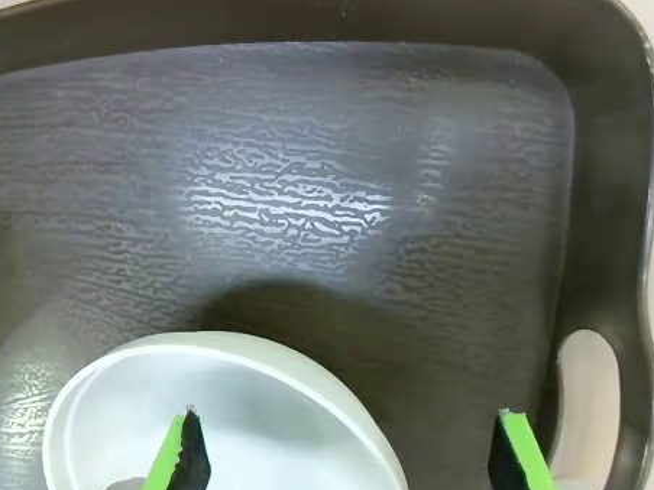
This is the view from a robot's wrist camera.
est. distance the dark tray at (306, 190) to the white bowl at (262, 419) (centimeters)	7
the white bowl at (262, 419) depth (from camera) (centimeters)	16
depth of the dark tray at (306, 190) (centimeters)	16
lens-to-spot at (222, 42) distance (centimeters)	16
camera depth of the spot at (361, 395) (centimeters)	17
